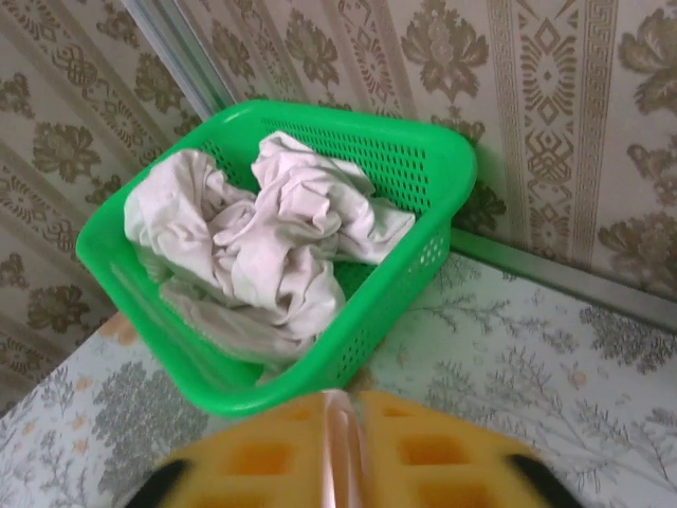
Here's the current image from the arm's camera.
* **approach-axis distance from the jaw tips to the cloth near [238, 259]:** 0.235 metres.
* **the cloth near [238, 259] horizontal offset from tool tip:** Left: 0.083 metres.
